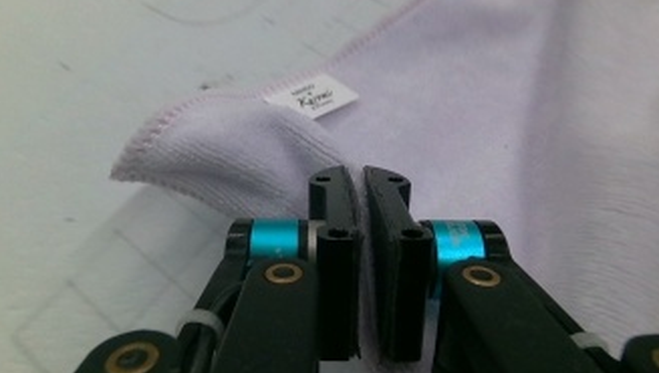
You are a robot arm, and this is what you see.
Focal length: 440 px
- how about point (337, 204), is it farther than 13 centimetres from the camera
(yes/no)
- no
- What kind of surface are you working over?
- It's a flat, whitish surface with faint lines and a few dark marks on it.
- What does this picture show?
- My black gripper with teal parts is closing on a pale lavender cloth that has a small white tag on its edge.
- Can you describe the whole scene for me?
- A soft, pale purple cloth with a stitched edge and a white tag is spread over a light surface, with one corner folded over. My two black gripper fingers, with bright teal parts beside them, are pinching a fold of it. Faint lines are visible on the surface at the lower left.
